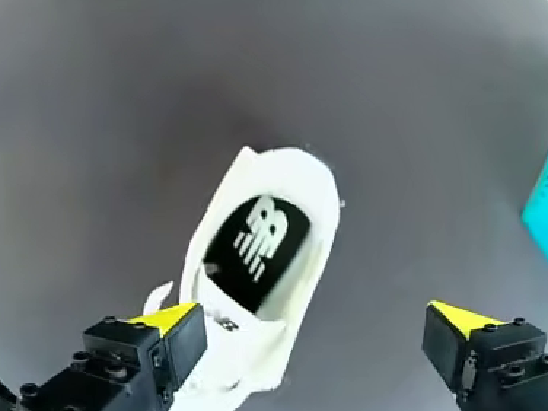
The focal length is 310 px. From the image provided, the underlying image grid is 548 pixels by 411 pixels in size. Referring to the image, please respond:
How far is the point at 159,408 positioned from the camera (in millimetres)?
70

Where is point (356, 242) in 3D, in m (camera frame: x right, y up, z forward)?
(0.073, -0.034, 0.268)

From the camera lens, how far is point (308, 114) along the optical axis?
0.251 meters

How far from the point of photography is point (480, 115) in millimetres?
259

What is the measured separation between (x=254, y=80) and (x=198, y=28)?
0.074 m

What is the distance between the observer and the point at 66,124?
239mm

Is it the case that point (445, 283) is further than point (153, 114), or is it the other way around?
point (445, 283)

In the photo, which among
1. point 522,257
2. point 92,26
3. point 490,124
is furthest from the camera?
point 522,257

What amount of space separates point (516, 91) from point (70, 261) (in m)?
0.521

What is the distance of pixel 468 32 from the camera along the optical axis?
246 mm

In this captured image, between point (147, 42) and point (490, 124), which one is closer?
point (147, 42)

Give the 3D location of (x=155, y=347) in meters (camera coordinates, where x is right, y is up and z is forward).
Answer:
(-0.034, -0.039, 0.074)

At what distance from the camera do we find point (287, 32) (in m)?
0.240

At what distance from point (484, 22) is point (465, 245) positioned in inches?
10.30

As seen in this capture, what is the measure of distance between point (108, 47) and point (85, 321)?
27.0 centimetres

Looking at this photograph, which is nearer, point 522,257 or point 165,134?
point 165,134

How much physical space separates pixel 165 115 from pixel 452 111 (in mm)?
271

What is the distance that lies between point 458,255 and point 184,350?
0.947 ft

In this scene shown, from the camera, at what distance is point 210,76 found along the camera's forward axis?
9.55 inches

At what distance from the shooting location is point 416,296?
27.9 centimetres

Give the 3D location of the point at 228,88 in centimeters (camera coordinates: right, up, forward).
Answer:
(-4.1, 9.8, 24.5)

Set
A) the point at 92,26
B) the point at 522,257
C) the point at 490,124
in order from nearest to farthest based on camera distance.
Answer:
the point at 92,26
the point at 490,124
the point at 522,257

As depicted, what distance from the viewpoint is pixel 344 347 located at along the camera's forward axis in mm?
280
